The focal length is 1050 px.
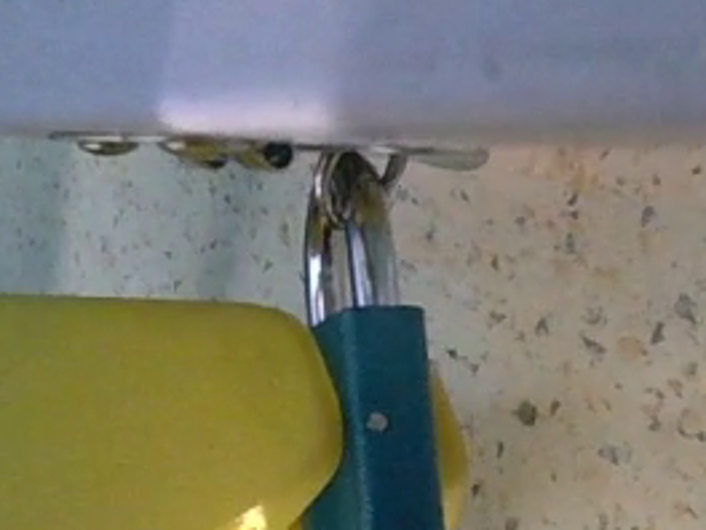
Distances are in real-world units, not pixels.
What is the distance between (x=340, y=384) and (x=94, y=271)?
19.7cm

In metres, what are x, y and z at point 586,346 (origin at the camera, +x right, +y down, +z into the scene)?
(0.030, 0.010, 0.131)

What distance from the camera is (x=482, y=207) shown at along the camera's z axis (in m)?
0.147

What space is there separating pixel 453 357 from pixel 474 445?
1.3 centimetres

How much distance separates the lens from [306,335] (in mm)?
90

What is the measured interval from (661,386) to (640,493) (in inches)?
0.53

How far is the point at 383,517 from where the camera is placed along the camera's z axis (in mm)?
83

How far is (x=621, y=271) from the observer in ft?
0.414

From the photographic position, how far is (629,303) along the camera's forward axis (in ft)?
0.410

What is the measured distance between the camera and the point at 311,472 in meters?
0.084

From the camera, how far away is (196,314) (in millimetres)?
88

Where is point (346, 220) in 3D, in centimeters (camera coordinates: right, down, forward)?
(-0.1, -0.4, 9.6)

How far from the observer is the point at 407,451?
0.086 meters

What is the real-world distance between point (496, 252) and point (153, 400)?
72mm

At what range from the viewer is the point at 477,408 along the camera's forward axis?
0.488 feet

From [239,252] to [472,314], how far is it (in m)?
0.071

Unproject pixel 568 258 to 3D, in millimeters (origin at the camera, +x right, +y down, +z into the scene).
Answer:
(28, -1, 134)

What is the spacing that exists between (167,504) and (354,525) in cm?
1.5
